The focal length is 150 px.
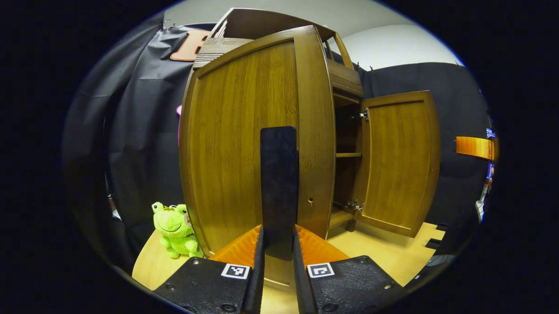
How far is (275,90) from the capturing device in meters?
0.145

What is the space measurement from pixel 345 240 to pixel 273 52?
66.9 centimetres

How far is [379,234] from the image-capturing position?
0.440 metres

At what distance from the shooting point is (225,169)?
7.29 inches

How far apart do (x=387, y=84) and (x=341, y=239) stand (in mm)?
1450

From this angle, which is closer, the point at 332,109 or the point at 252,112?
the point at 332,109

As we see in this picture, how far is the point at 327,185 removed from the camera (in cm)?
12.1

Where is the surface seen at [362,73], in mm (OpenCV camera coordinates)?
(758, -866, 970)

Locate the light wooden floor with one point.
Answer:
[388,254]

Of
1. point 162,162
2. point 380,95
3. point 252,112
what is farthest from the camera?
point 380,95

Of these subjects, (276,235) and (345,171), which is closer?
(276,235)

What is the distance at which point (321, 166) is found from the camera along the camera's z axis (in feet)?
0.404

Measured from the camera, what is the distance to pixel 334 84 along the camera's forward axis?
14.61 inches

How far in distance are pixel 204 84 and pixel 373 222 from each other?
2.191 ft

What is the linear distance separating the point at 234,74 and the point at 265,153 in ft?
0.508

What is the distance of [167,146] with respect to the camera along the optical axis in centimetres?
47.4

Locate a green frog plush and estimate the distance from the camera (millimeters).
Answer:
(176, 229), 279 millimeters

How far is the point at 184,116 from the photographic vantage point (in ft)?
0.763

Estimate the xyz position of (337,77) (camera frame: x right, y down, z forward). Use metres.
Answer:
(0.185, -0.288, 0.379)
